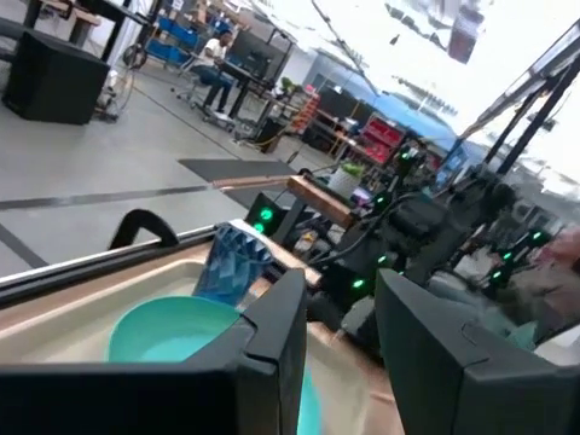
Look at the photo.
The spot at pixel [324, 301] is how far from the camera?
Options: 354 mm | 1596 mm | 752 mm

752 mm

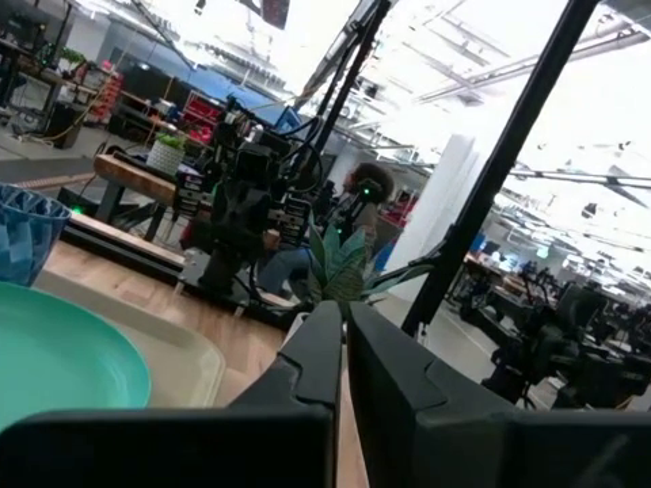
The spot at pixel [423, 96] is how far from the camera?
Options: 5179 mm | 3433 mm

5179 mm

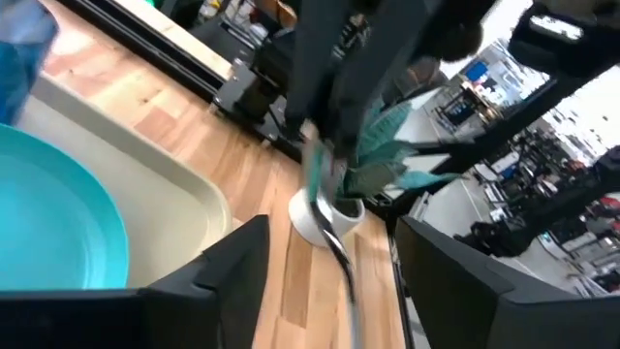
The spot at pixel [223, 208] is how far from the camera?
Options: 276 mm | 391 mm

391 mm

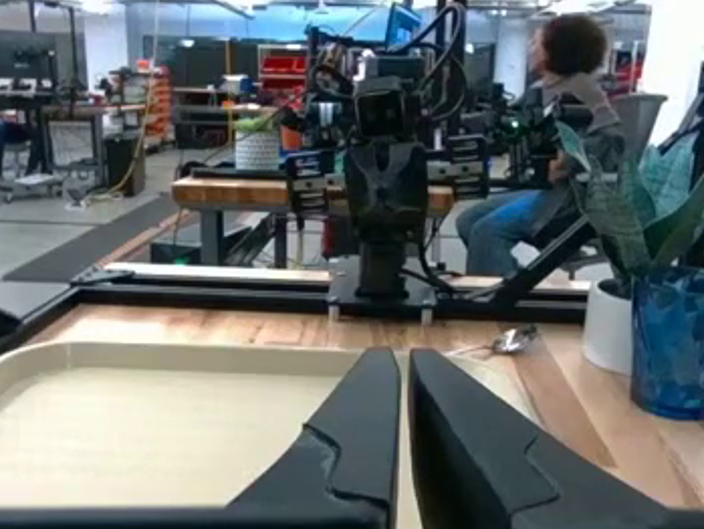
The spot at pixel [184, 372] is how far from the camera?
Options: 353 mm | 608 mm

608 mm

